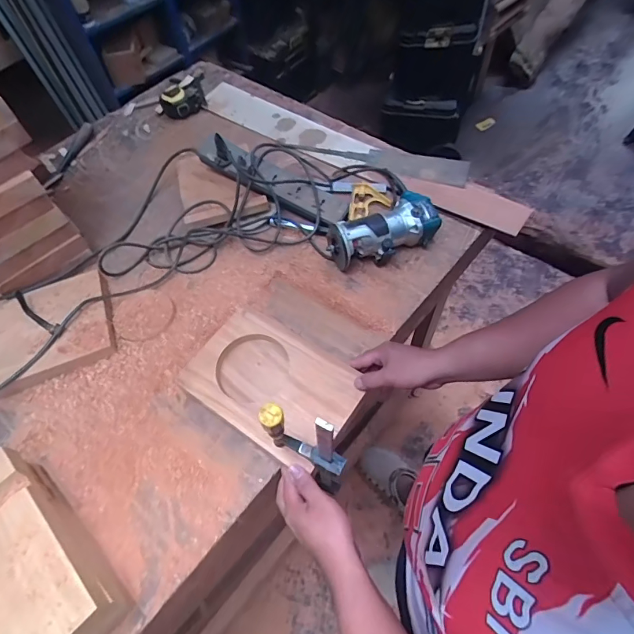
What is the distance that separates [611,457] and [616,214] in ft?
7.098

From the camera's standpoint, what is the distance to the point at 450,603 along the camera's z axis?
10.09 inches

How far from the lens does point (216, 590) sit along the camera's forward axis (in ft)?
4.045

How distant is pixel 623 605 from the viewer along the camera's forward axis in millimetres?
177

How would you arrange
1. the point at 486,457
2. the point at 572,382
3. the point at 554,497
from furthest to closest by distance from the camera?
1. the point at 486,457
2. the point at 572,382
3. the point at 554,497

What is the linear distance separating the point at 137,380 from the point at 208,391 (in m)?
0.154

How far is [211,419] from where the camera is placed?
654mm

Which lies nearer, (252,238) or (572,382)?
(572,382)

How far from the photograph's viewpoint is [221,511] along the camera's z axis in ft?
1.926

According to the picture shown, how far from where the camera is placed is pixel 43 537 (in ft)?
1.615

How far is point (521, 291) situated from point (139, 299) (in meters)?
1.534

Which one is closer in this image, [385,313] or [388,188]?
[385,313]

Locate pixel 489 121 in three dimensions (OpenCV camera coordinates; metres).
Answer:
(0.961, -1.086, 2.322)

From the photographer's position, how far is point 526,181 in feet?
6.866

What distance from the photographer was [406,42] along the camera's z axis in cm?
173.8

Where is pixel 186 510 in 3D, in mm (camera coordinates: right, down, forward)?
(-185, 274, 592)

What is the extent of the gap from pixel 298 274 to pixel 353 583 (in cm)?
50.5

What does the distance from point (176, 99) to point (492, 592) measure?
3.863ft

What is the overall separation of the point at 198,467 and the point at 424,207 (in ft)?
1.908

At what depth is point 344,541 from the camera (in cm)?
44.9

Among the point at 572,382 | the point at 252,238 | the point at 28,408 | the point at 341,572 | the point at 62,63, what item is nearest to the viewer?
the point at 572,382

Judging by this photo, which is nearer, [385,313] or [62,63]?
[385,313]

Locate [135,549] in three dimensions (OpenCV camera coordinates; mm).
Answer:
(-250, 319, 574)
